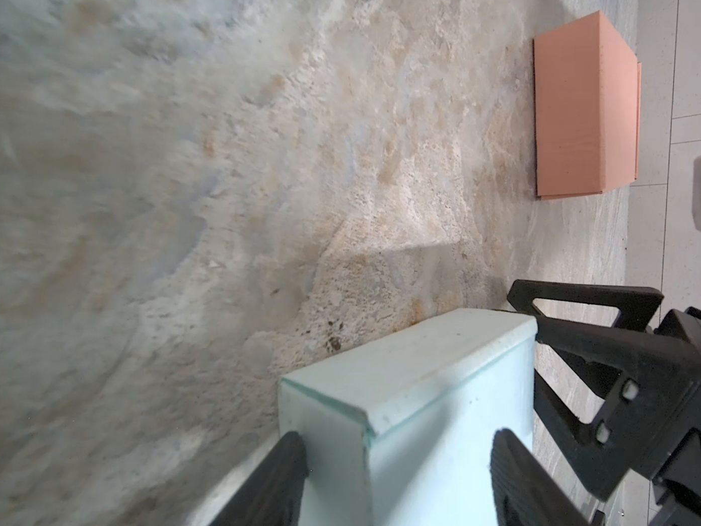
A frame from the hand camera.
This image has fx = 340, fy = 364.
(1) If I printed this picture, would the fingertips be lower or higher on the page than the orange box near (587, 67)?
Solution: lower
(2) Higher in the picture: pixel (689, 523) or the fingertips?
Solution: the fingertips
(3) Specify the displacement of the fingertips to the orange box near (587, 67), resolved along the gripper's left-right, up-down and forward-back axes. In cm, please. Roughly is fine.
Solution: right by 12, then up by 9, then forward by 17
